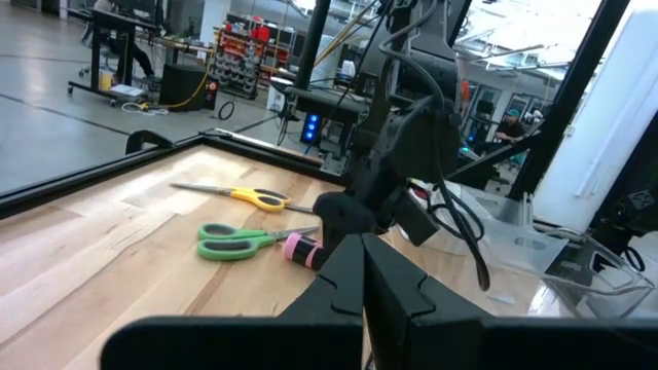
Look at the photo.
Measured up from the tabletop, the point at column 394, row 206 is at 113 millimetres.
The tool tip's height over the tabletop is 189 millimetres.
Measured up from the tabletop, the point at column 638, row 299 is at 57 millimetres.
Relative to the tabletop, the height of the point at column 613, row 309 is 32 millimetres.
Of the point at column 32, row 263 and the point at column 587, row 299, the point at column 587, row 299 is higher.
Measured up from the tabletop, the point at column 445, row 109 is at 230 millimetres.
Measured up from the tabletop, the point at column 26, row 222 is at 0 millimetres.
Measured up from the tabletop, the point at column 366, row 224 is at 111 millimetres.
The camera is 241 millimetres above the tabletop.
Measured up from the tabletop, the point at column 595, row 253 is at 75 millimetres.
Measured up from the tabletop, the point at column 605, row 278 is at 51 millimetres.
